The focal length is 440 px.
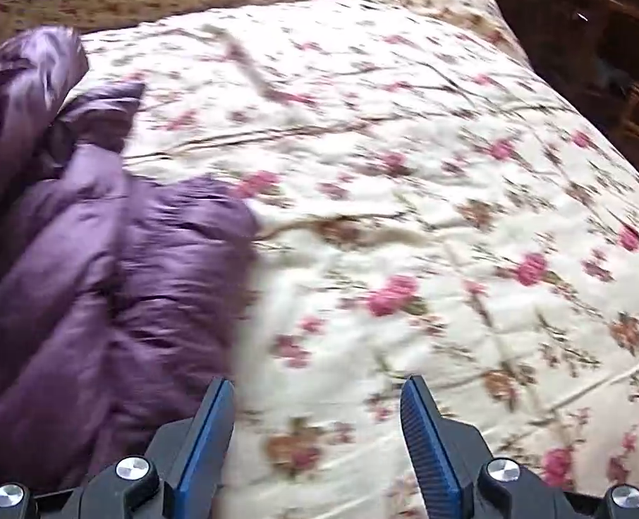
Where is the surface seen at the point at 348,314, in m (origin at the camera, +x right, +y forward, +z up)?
(0.014, 0.210, -0.027)

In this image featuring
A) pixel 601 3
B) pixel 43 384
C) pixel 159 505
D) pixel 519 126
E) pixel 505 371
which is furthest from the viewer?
pixel 601 3

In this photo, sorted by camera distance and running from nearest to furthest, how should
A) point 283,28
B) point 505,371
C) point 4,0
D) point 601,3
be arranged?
point 505,371
point 283,28
point 4,0
point 601,3

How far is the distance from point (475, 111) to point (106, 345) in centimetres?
34.2

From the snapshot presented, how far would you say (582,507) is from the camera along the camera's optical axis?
6.3 cm

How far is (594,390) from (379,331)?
120 millimetres

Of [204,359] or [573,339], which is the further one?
[573,339]

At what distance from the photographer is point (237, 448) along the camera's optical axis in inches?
6.49

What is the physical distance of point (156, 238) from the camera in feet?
0.560

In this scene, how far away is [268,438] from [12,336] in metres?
0.108

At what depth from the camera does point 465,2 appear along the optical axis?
0.705 metres

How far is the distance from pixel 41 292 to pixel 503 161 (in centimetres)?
31.0

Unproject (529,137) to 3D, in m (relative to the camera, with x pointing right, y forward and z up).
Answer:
(0.181, 0.334, 0.107)

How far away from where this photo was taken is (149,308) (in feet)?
0.484

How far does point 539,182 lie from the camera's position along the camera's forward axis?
293 millimetres

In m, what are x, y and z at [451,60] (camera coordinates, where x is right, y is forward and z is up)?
(0.142, 0.419, 0.216)

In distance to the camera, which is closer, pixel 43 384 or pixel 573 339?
pixel 43 384

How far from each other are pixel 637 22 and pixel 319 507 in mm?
1693

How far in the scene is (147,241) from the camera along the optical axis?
0.168 m

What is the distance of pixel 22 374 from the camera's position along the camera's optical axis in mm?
113

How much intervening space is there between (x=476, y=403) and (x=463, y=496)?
0.405 ft

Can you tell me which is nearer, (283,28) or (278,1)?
(283,28)

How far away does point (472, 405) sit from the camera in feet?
0.589
